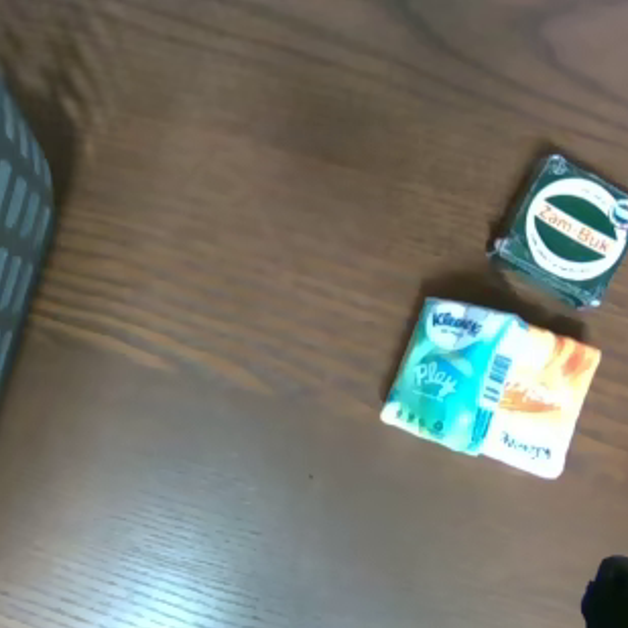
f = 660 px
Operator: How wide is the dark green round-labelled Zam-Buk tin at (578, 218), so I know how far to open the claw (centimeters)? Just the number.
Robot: 6.4
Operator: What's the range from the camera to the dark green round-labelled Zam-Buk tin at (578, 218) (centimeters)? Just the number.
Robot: 36.0
